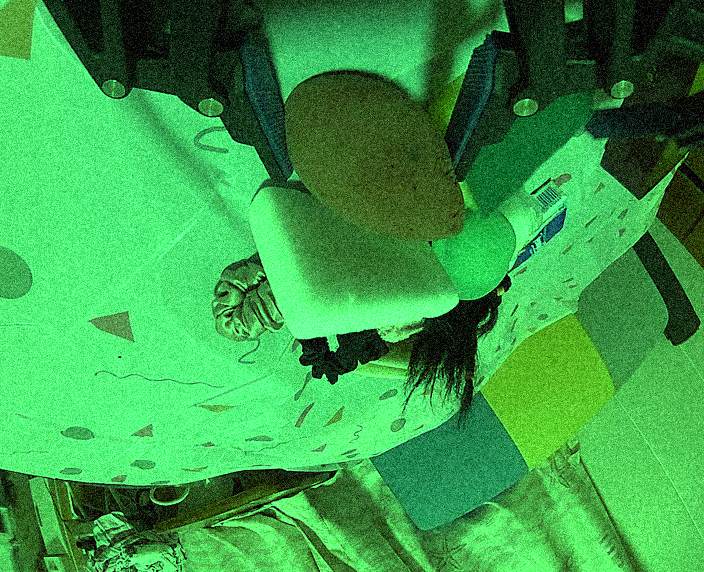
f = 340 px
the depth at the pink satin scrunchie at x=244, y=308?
That's 0.141 m.

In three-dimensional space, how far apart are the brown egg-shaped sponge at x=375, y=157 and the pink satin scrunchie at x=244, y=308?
Roughly 0.084 m in a straight line.

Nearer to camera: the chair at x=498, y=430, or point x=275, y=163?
The nearer one is point x=275, y=163.

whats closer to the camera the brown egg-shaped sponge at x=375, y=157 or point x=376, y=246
The brown egg-shaped sponge at x=375, y=157, it seems.

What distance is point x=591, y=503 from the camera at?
The depth is 0.810 m.

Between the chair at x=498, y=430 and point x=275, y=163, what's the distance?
About 0.991 m, straight-line.

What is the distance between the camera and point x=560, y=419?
The camera is 0.837 m from point x=560, y=419.

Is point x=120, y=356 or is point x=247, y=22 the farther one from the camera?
Point x=120, y=356, it's more distant.

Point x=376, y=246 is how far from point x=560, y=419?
Straight line: 1.018 m.

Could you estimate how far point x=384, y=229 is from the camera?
The depth is 0.110 m.

